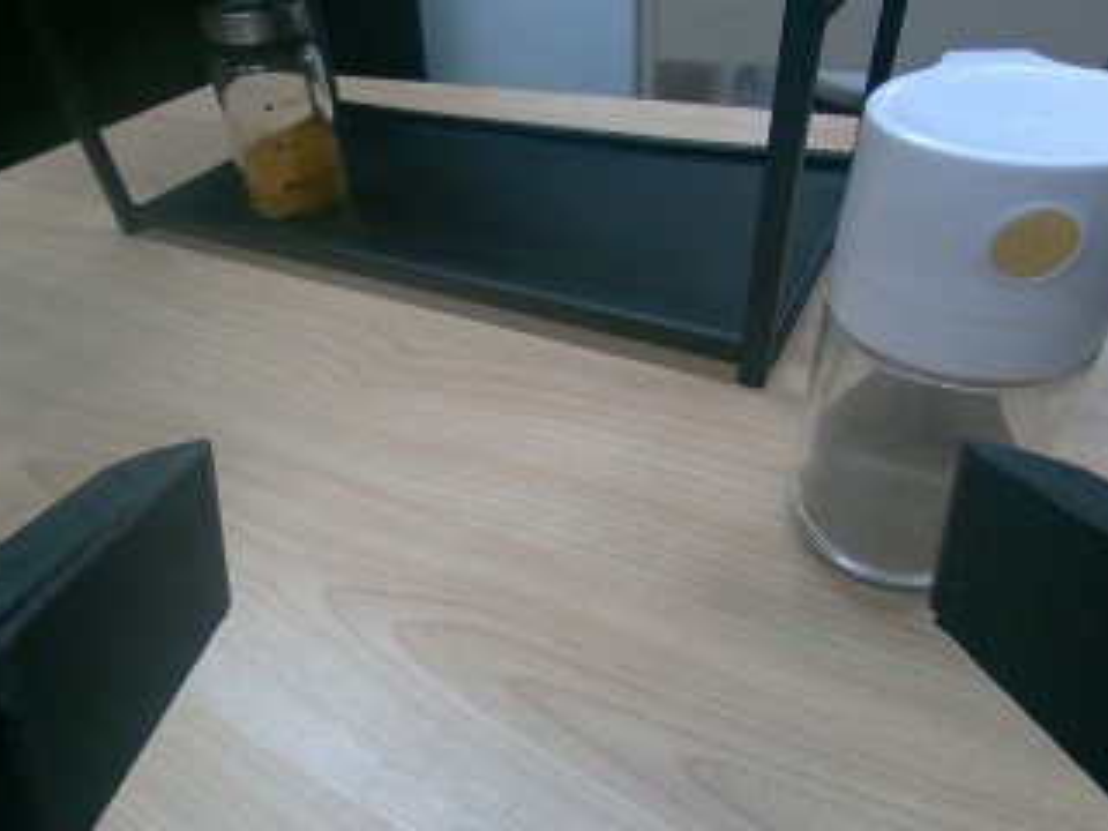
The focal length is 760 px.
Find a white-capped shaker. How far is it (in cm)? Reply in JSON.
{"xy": [974, 296], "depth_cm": 13.6}
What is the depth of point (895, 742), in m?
0.168
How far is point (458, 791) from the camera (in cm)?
16.8
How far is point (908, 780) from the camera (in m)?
0.161
